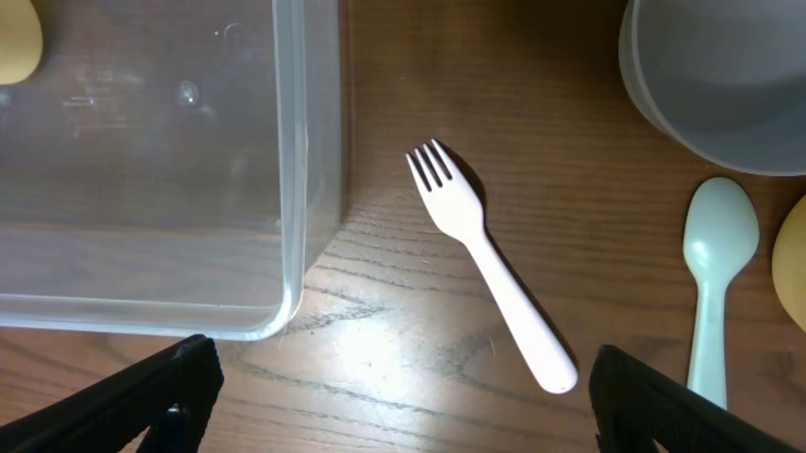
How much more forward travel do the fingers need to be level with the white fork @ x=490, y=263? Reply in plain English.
Only counting the approach direction, the white fork @ x=490, y=263 is forward of the fingertip plane by 0.12 m.
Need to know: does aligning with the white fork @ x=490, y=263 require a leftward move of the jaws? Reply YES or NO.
NO
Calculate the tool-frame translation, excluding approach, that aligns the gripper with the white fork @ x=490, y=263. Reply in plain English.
The in-plane displacement from the gripper axis to the white fork @ x=490, y=263 amounts to 0.05 m right and 0.04 m down.
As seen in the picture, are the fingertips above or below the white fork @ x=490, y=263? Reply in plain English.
In the picture, the fingertips are below the white fork @ x=490, y=263.
